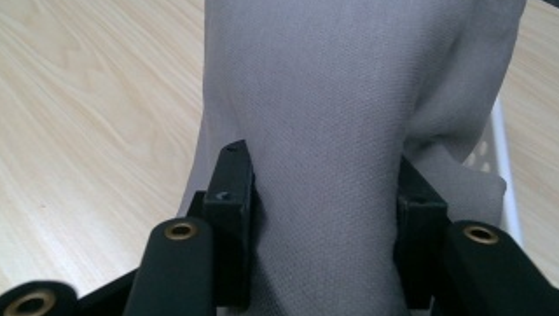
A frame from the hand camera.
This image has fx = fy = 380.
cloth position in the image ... column 353, row 46
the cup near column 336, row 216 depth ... No cup in view.
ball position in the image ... Can't see any ball.
